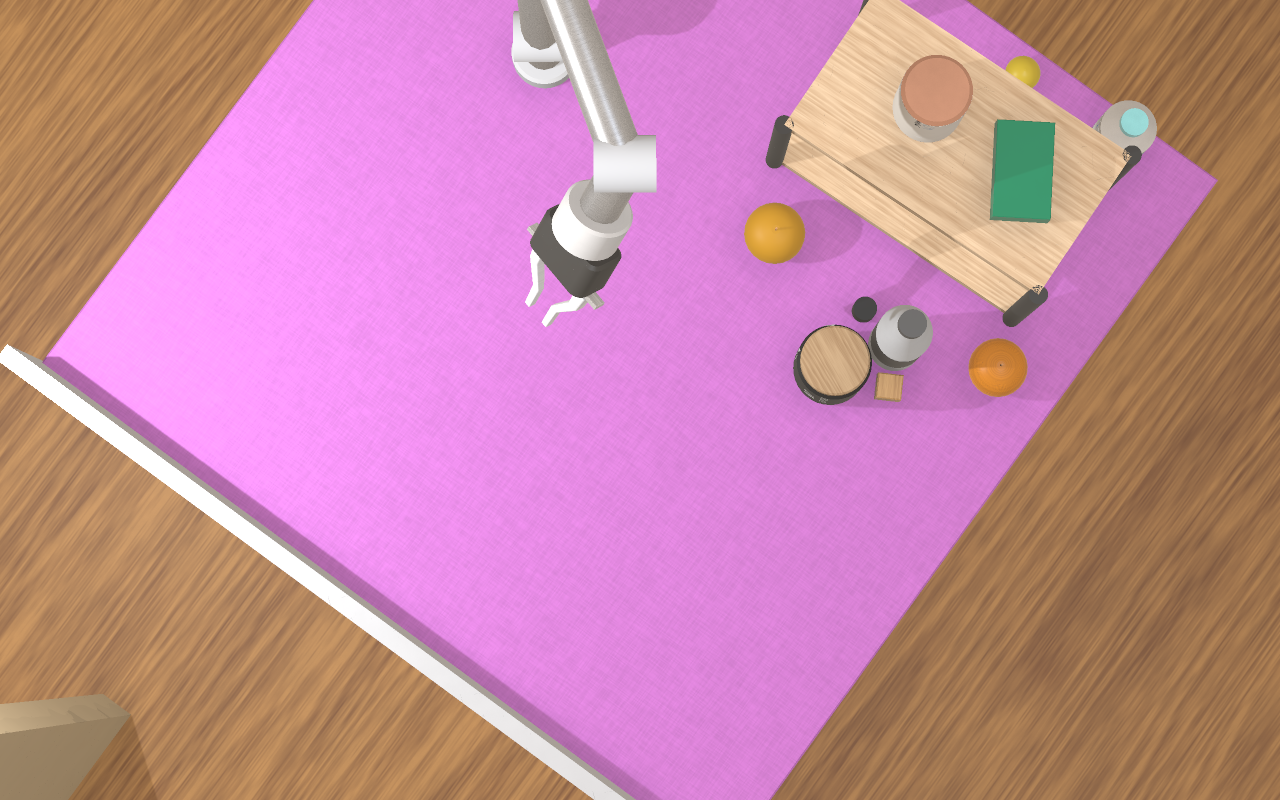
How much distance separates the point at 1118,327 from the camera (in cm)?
402.2

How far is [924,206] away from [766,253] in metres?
0.244

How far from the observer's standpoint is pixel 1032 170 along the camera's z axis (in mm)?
3159

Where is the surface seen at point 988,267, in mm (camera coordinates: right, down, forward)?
(392, -149, 3399)

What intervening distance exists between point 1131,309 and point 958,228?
0.901 metres

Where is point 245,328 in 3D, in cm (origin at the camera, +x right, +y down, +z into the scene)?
(-44.6, -8.1, 341.1)

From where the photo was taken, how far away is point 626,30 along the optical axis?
11.279 ft

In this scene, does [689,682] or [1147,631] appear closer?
[689,682]

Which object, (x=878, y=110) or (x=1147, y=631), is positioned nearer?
(x=878, y=110)

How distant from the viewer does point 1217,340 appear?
4021mm

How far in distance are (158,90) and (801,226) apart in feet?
3.577

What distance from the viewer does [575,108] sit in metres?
3.431

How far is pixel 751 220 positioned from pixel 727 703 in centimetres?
54.1

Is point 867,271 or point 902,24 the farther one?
point 867,271

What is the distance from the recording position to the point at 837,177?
11.178ft

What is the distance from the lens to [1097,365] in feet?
13.183

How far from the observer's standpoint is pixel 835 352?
10.842ft
